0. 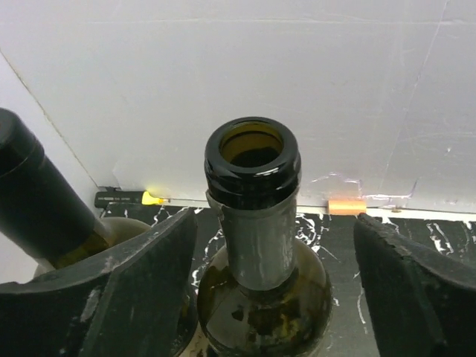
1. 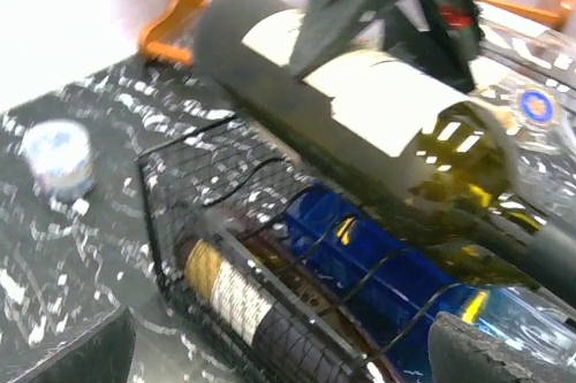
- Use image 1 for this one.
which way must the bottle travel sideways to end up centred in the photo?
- left
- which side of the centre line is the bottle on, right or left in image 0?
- left
